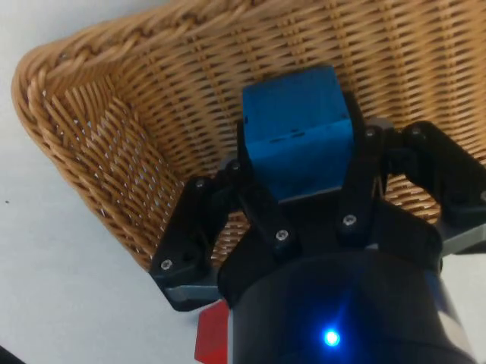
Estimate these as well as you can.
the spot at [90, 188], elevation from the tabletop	6.7 cm.
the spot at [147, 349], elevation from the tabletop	0.0 cm.
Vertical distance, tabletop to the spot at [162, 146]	1.6 cm.
